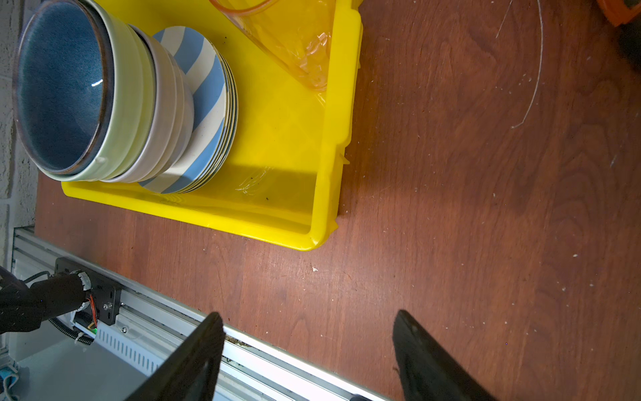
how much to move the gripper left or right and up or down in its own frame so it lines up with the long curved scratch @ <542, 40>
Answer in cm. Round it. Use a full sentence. To line the gripper up with the long curved scratch @ <542, 40> in its own frame, it should move 21cm to the right and 11cm up.
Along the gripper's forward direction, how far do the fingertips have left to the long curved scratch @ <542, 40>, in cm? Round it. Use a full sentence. Only counting the approach direction, the long curved scratch @ <542, 40> is forward of the fingertip plane by 17cm.
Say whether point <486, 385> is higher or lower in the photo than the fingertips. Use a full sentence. Point <486, 385> is lower in the photo.
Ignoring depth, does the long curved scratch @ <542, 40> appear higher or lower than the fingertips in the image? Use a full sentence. The long curved scratch @ <542, 40> is higher in the image.
